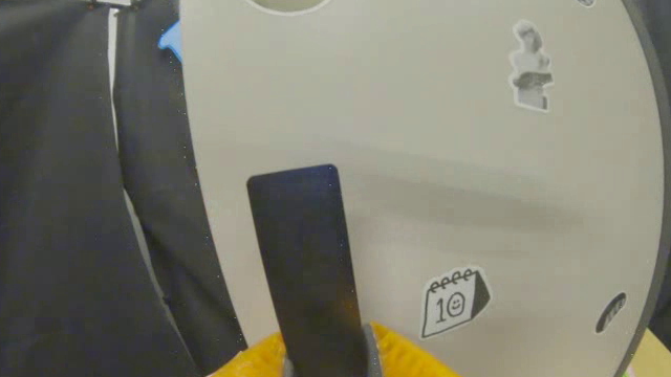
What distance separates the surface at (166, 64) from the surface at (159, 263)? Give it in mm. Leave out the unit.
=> 773
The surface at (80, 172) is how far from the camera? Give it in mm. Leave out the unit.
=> 813
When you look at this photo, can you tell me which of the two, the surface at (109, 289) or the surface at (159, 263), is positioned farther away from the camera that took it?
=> surface at (159, 263)
